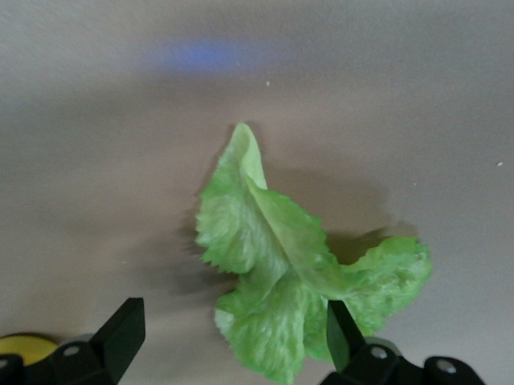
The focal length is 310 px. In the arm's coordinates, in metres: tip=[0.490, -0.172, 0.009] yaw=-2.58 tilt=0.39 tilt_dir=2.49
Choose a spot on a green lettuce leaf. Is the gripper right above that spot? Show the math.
Green lettuce leaf: pixel (281, 273)
Where the gripper would land: (237, 299)
Gap right in the image ≈ 0.023 m
Gap up in the image ≈ 0.019 m
Image right, in the arm's axes = (cos(yaw), sin(yaw)) = (cos(-2.58), sin(-2.58)) = (-0.846, -0.533)
Image up, in the arm's axes = (-sin(yaw), cos(yaw)) = (0.533, -0.846)
Move = gap right * image right + gap up * image up = 0.023 * (-0.846, -0.533) + 0.019 * (0.533, -0.846) = (-0.009, -0.028) m
New position = tip + move = (0.490, -0.172) + (-0.009, -0.028) = (0.481, -0.200) m
Length of the move = sqrt((-0.009)^2 + (-0.028)^2) = 0.029 m
Lined up (within 0.02 m)? 0.029 >= 0.02, so no
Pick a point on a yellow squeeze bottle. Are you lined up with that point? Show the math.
Yellow squeeze bottle: pixel (24, 347)
Where the gripper would land: (237, 299)
Gap right in the image ≈ -0.114 m
Gap up in the image ≈ -0.018 m
Image right, in the arm's axes = (cos(yaw), sin(yaw)) = (cos(-2.58), sin(-2.58)) = (-0.846, -0.533)
Image up, in the arm's axes = (-sin(yaw), cos(yaw)) = (0.533, -0.846)
Move = gap right * image right + gap up * image up = -0.114 * (-0.846, -0.533) + (-0.018) * (0.533, -0.846) = (0.087, 0.076) m
New position = tip + move = (0.490, -0.172) + (0.087, 0.076) = (0.577, -0.096) m
Length of the move = sqrt(0.087^2 + 0.076^2) = 0.116 m
Lined up (within 0.02 m)? 0.116 >= 0.02, so no
